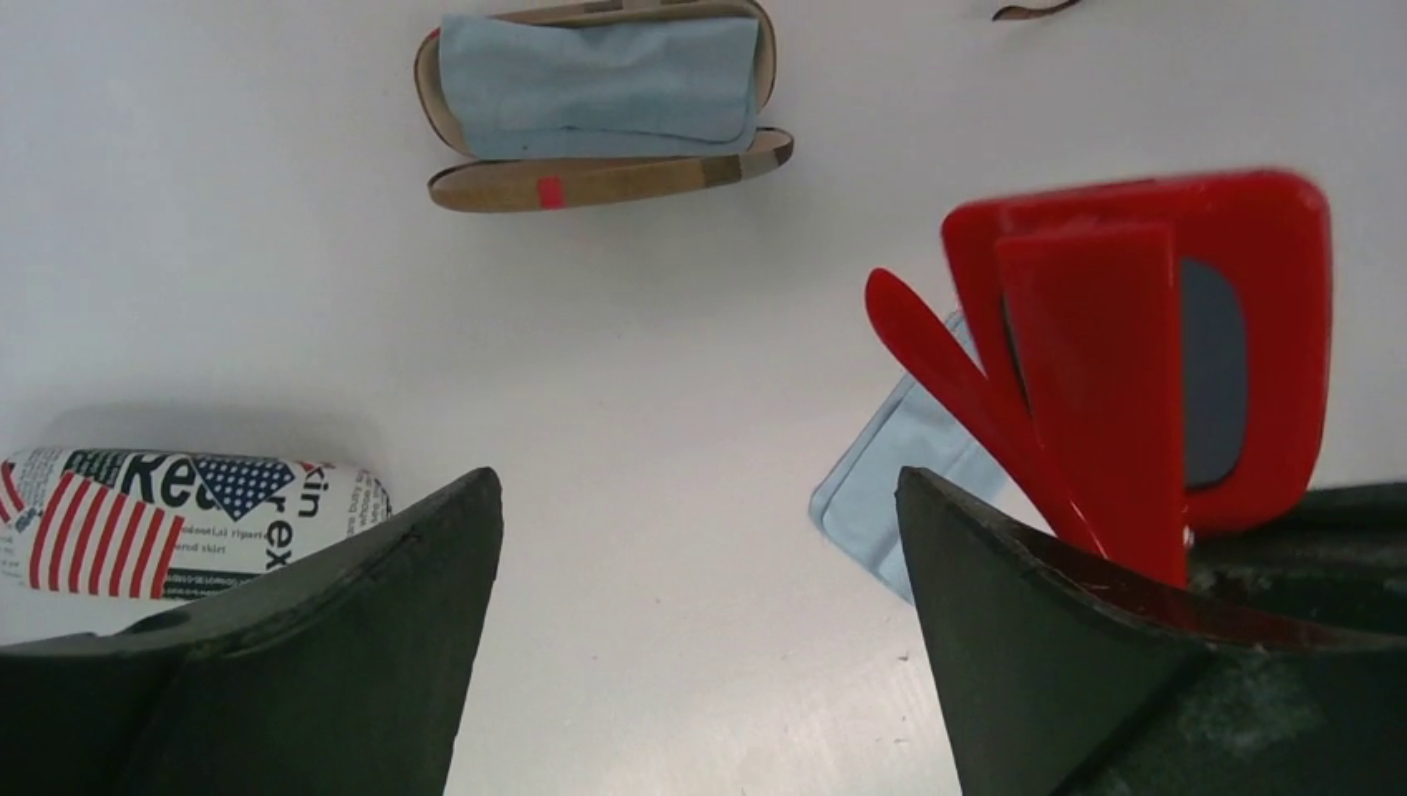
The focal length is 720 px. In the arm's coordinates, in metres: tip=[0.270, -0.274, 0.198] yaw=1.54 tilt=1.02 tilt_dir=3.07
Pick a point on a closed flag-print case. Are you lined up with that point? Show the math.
Closed flag-print case: at (183, 514)
Going straight down, the gripper lands at: (674, 493)
Offset right in the picture ≈ -0.196 m
Offset up in the picture ≈ -0.008 m
Picture right, in the arm's axes = (cos(yaw), sin(yaw)) = (cos(1.54), sin(1.54)) = (0.031, 1.000)
Picture up, in the arm's axes = (-sin(yaw), cos(yaw)) = (-1.000, 0.031)
Move = offset right · picture right + offset up · picture up = -0.196 · (0.031, 1.000) + (-0.008) · (-1.000, 0.031) = (0.002, -0.196) m
Goal = tip + move = (0.270, -0.274) + (0.002, -0.196) = (0.272, -0.470) m
Distance to move = √(0.002² + (-0.196)²) = 0.196 m
Lined up (within 0.02 m)? 0.196 ≥ 0.02, so no
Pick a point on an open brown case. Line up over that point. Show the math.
Open brown case: at (614, 184)
Going straight down, the gripper lands at: (674, 493)
Offset right in the picture ≈ -0.027 m
Offset up in the picture ≈ 0.125 m
Picture right, in the arm's axes = (cos(yaw), sin(yaw)) = (cos(1.54), sin(1.54)) = (0.031, 1.000)
Picture up, in the arm's axes = (-sin(yaw), cos(yaw)) = (-1.000, 0.031)
Move = offset right · picture right + offset up · picture up = -0.027 · (0.031, 1.000) + 0.125 · (-1.000, 0.031) = (-0.126, -0.023) m
Goal = tip + move = (0.270, -0.274) + (-0.126, -0.023) = (0.144, -0.297) m
Distance to move = √((-0.126)² + (-0.023)²) = 0.128 m
Already lined up (within 0.02 m)? 0.128 ≥ 0.02, so no
